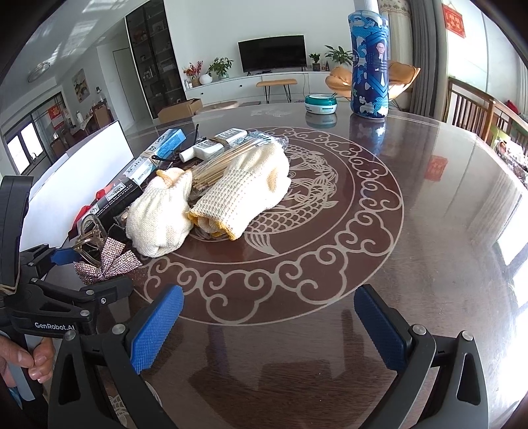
From one end to the other, the cream knitted glove at (x=253, y=183) is roughly 4.0 inches.
The distance between the camera and the cream knitted glove at (x=253, y=183) comes out to 6.7 inches.
